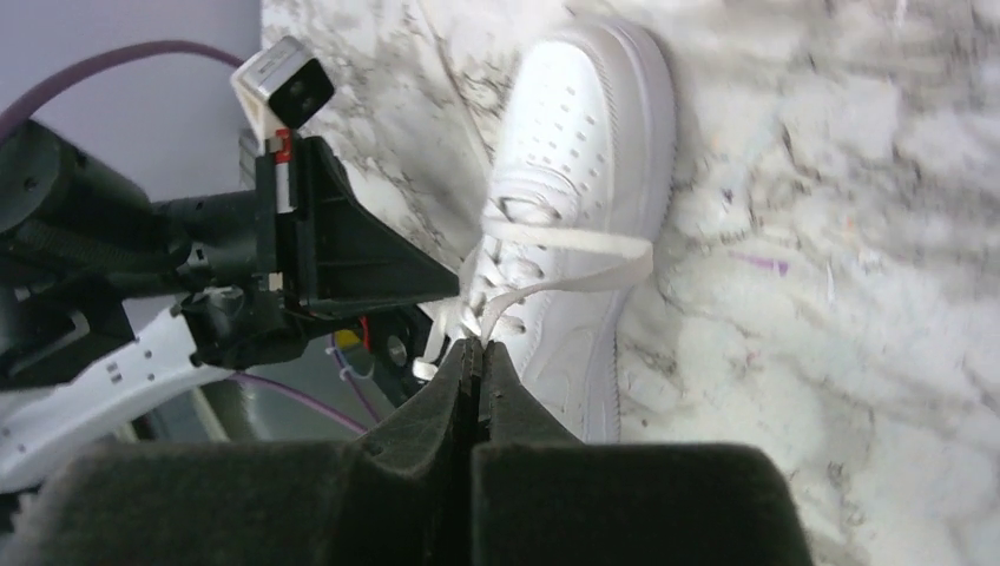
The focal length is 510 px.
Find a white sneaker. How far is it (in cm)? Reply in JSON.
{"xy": [574, 211], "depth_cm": 22.4}
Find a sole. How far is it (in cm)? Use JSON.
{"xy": [602, 421], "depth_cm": 30.0}
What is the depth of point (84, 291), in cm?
27.9
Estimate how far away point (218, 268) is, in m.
0.29
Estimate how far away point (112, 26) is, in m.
0.50
